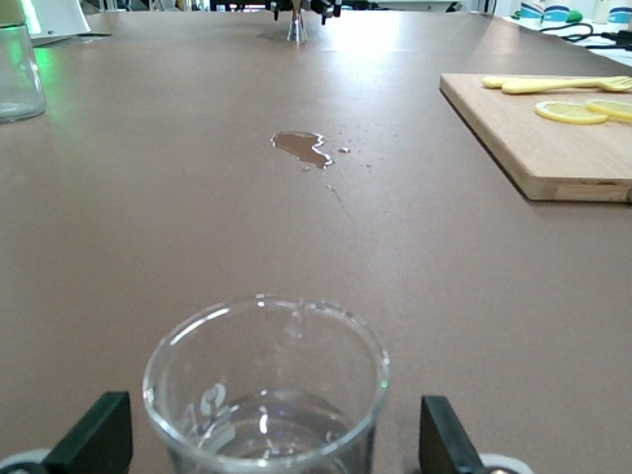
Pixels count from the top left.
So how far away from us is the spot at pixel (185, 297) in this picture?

0.225 meters, roughly.

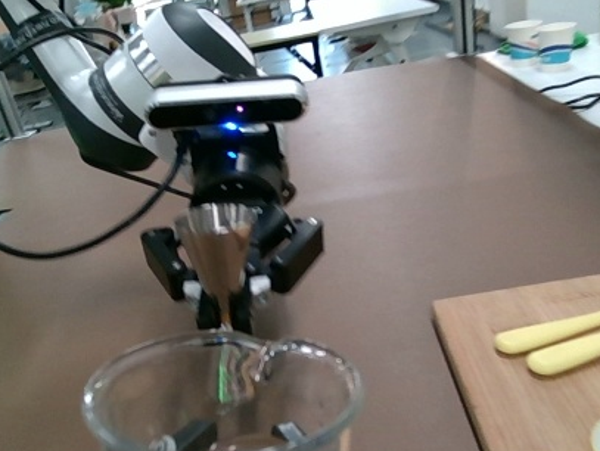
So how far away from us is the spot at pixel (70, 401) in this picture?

0.469 meters, roughly.

